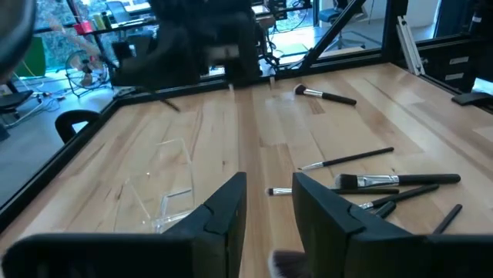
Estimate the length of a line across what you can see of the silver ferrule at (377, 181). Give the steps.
Real size ≈ 4.7 cm
Opposite edges: (357, 181), (398, 181)
Size in pixels = 398 − 357 = 41 px
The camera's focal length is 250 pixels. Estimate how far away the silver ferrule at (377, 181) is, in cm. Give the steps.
Distance from the camera = focal length × real size / size in pixels = 250 × 4.7 / 41 = 28.7 cm
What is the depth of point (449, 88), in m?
0.47
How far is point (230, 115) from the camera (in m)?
0.52
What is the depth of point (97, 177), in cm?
40.6
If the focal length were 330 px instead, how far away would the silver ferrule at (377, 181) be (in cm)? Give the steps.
Distance from the camera = focal length × real size / size in pixels = 330 × 4.7 / 41 = 37.8 cm
